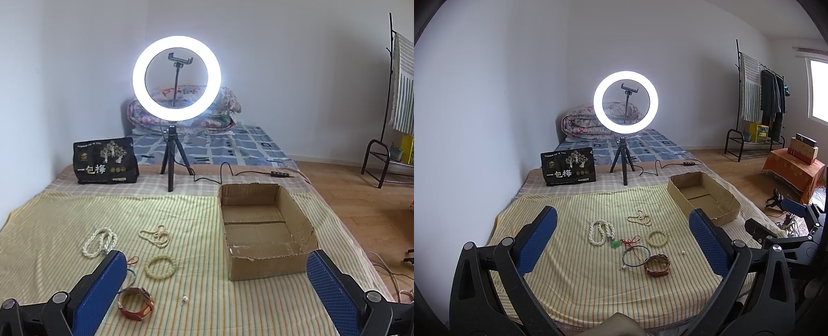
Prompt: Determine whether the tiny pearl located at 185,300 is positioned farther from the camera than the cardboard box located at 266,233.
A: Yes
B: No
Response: B

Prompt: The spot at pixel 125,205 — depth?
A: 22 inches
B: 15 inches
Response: A

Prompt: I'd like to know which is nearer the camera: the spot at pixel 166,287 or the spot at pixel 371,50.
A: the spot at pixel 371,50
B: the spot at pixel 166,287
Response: B

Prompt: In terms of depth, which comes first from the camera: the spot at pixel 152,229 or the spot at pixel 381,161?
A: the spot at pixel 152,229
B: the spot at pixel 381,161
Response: A

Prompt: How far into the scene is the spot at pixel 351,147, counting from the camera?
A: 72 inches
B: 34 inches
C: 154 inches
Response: A

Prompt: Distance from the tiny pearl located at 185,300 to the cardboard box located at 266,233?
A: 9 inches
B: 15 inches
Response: A

